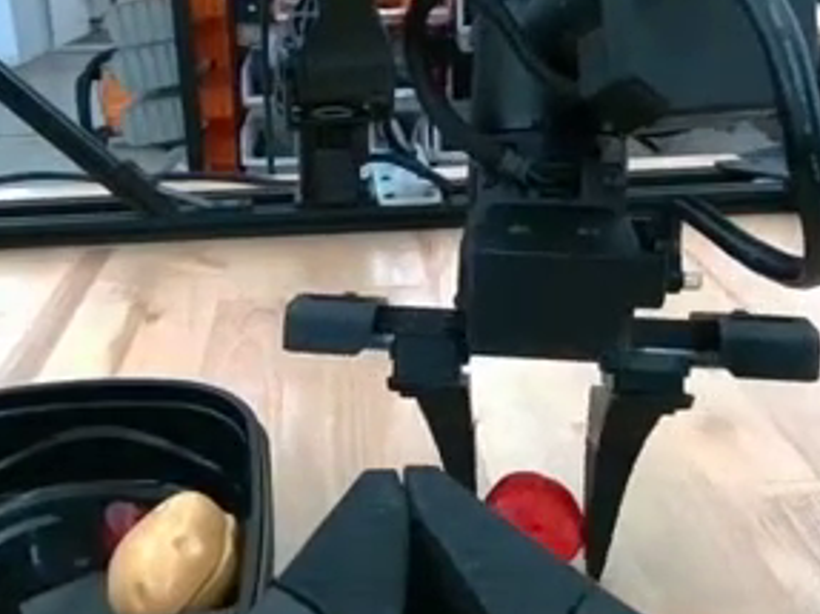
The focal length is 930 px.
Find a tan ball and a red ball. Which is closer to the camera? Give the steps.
Tan ball: at (172, 569), depth ≈ 31.0 cm
Red ball: at (527, 495), depth ≈ 34.2 cm
Depths: 31.0 < 34.2
Closer: tan ball
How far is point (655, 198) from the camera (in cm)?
70.1
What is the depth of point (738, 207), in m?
0.70
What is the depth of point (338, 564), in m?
0.08
